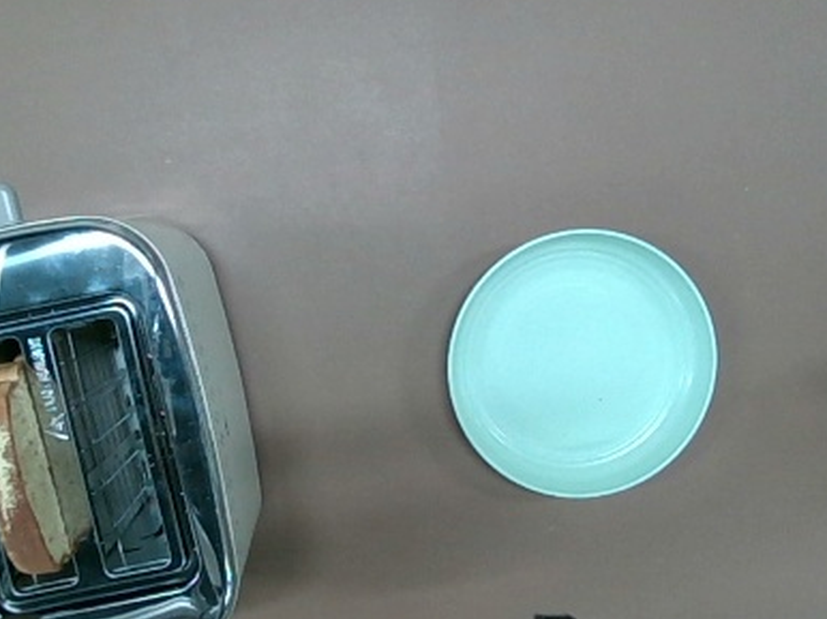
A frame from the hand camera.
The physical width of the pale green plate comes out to 7.8 inches.
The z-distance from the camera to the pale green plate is 24.4 inches.
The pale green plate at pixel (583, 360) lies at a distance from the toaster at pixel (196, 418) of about 12.4 inches.
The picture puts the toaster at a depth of 17.5 inches.
